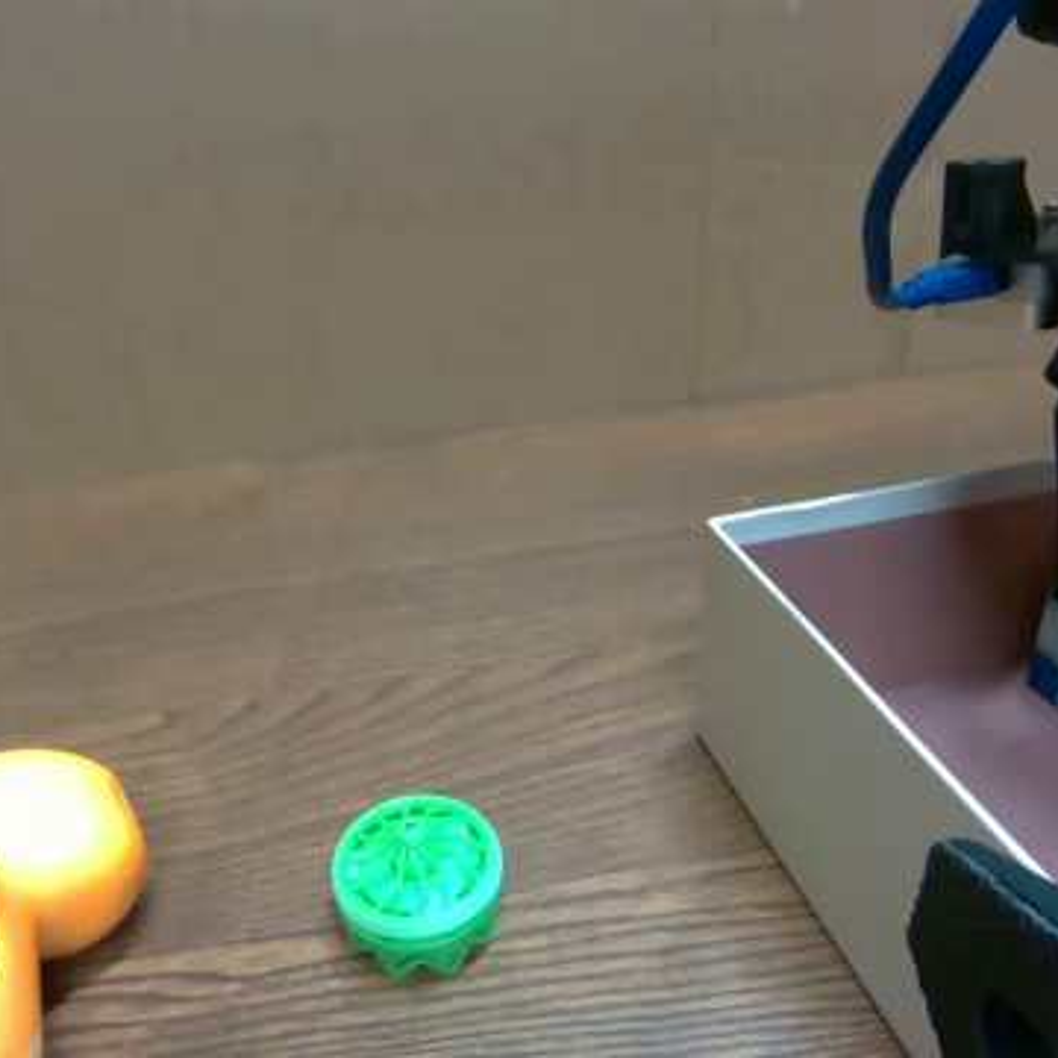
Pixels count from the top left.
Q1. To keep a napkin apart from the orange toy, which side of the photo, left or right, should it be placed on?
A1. Right.

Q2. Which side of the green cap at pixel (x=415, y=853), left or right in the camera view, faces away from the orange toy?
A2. Right.

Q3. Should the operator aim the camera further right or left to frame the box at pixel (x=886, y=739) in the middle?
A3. Right.

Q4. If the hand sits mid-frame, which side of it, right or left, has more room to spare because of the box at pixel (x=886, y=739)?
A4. Left.

